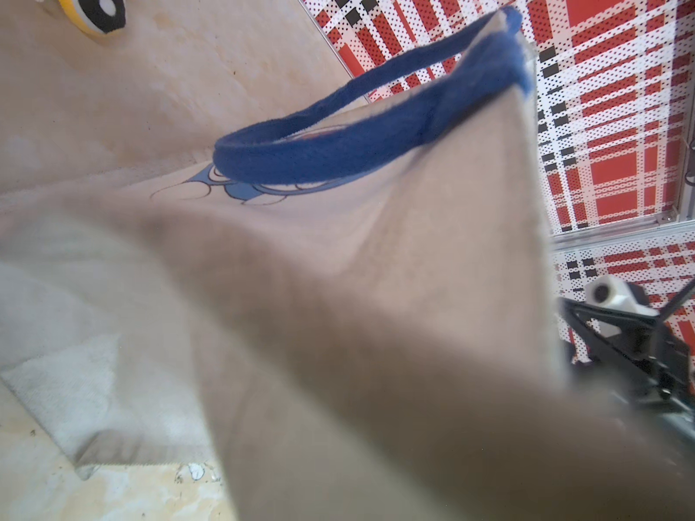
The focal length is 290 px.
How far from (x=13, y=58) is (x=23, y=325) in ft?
0.508

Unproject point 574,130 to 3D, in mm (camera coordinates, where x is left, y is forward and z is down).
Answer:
(-454, 608, -246)

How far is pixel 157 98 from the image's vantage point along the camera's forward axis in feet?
0.774

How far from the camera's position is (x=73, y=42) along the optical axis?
0.195m

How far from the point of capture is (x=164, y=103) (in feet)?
0.786

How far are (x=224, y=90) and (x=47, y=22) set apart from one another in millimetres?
133

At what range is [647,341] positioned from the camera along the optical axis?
0.261 meters

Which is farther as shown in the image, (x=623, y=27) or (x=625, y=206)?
(x=625, y=206)

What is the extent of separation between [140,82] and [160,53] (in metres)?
0.038

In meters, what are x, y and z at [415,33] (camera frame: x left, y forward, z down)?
(-0.116, 0.507, -0.368)

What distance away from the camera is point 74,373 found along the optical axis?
16.4cm

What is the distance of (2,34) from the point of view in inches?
6.54

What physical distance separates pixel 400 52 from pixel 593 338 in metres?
0.511

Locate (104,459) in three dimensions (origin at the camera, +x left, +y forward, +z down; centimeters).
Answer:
(14.9, 17.2, 11.4)

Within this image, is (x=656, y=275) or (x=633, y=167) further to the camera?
(x=656, y=275)

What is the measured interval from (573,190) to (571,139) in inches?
5.90

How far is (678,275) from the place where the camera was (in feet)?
2.305

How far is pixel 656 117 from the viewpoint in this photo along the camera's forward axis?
1.845 ft

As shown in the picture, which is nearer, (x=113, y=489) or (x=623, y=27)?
(x=113, y=489)

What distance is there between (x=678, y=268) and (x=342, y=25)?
0.885m

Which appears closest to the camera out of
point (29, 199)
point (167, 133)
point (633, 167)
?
point (29, 199)

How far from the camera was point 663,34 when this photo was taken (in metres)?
0.460

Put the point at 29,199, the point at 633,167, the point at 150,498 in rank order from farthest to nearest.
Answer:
the point at 633,167, the point at 150,498, the point at 29,199
